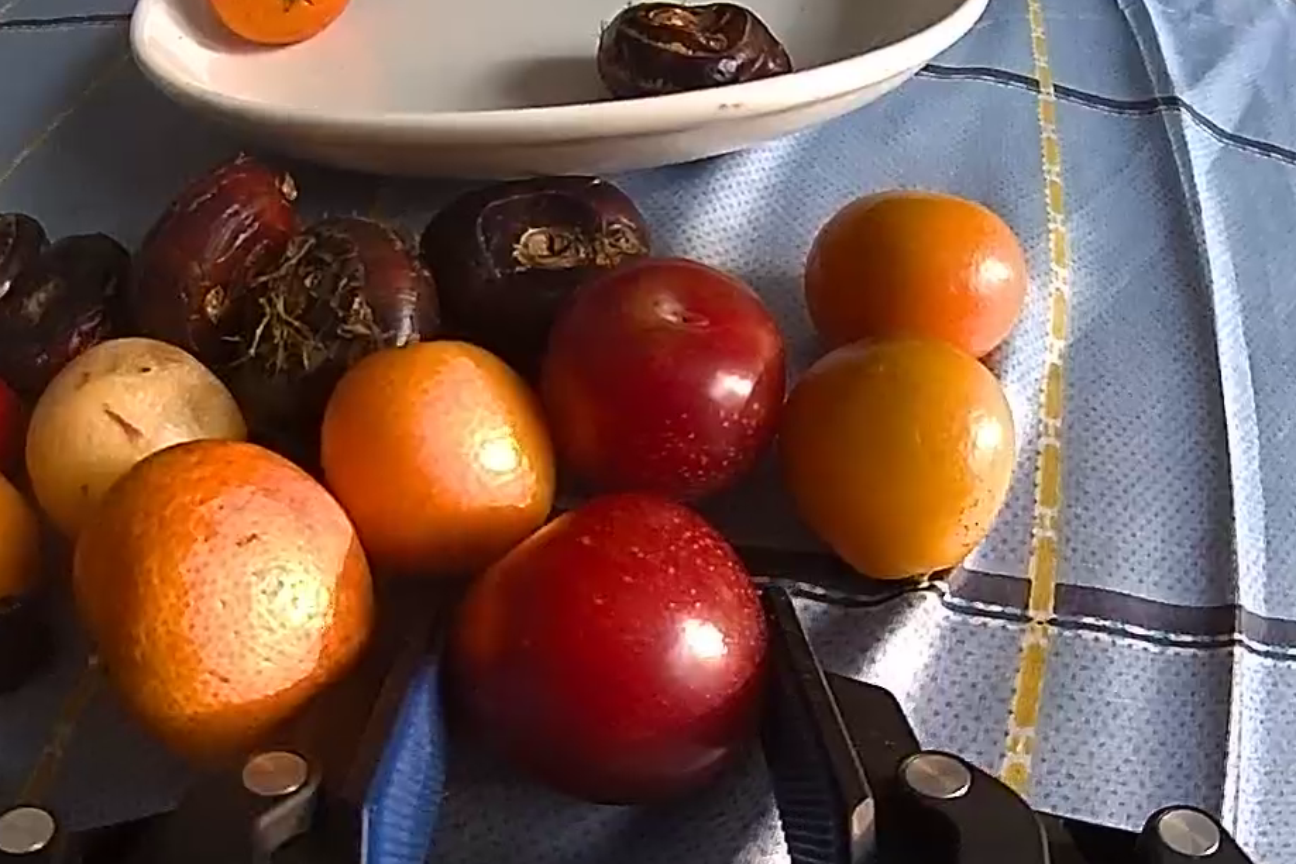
### Sweeping across the picture rightward, which of the large orange at 224,599 or the red plum gets touched last?
A. the red plum
B. the large orange
A.

### If one person said the red plum is left of the large orange at 224,599 and another said the large orange at 224,599 is left of the red plum, which claim would be right, the second claim or the first claim?
A. the second claim
B. the first claim
A.

